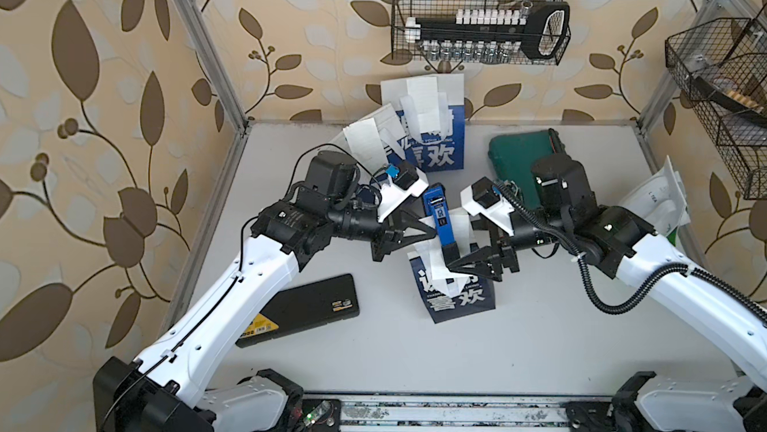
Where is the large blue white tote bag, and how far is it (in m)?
(433, 152), 1.064 m
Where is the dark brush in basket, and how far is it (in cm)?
(740, 102), 76.5 cm
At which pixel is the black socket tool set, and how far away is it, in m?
(542, 30), 0.855 m
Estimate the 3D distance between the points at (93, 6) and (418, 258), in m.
0.702
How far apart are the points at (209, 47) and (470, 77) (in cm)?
66.4
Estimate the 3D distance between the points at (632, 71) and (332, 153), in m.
0.892
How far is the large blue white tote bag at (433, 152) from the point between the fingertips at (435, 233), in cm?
40.9
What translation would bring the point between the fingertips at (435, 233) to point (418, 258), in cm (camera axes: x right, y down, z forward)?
-2.7, 5.1, 5.0
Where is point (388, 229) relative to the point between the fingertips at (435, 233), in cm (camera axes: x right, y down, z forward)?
-7.1, -1.8, -7.8
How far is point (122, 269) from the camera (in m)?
0.789
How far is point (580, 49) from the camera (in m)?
1.059
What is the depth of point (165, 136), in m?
0.909
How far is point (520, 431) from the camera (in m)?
0.747
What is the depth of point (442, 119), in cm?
102.0
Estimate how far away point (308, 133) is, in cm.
123.8
